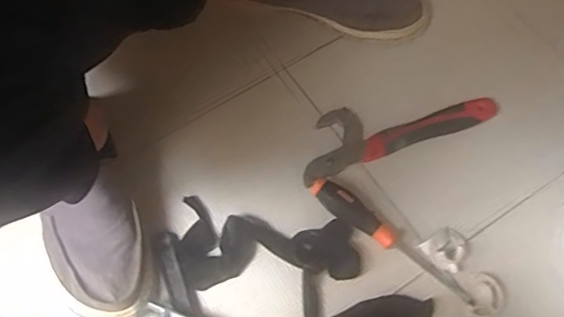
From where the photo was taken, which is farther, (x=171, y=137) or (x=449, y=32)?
(x=449, y=32)

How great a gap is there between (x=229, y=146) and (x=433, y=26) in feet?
1.011

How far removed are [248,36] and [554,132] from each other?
0.393 metres

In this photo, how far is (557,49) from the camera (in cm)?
69.9

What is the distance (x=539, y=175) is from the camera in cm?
62.5

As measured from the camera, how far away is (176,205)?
61.0 centimetres

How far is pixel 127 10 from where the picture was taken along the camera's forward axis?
1.570 ft

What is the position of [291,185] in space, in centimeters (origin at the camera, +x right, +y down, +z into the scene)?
(1.1, 3.1, 63.5)

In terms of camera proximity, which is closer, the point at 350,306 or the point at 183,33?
the point at 350,306

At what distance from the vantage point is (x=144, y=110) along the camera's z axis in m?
0.644

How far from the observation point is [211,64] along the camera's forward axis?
68.5 cm

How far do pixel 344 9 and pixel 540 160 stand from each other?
298 millimetres

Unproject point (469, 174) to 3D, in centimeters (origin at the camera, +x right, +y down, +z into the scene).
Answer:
(21.7, 1.9, 62.7)

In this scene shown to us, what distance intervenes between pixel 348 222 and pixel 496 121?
0.237m

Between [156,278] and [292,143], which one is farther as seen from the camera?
[292,143]

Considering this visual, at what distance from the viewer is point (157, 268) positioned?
57.3cm

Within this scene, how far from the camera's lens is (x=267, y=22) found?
0.704m

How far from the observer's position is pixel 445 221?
596mm

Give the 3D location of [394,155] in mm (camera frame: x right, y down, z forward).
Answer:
(131, -3, 633)

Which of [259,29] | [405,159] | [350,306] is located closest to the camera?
[350,306]

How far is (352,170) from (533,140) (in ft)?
0.742

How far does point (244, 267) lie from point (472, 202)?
26.4 cm

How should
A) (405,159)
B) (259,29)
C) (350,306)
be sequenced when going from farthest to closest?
(259,29) > (405,159) > (350,306)
